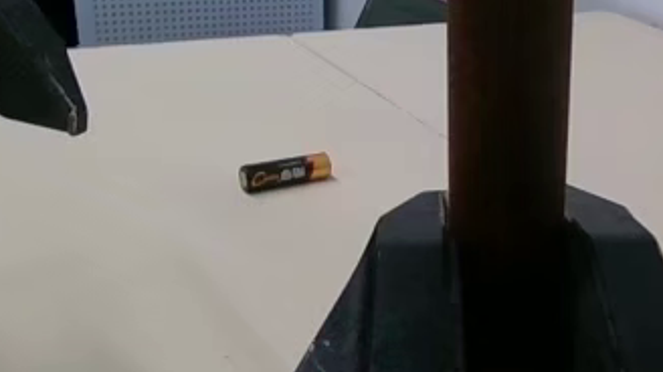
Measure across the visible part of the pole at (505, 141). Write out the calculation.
True span: about 1.1 cm
Endpoints: (451, 141), (566, 141)
Span in the image = 566 - 451 = 115 px
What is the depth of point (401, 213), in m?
0.086
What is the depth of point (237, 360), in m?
0.295
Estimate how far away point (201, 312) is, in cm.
32.4
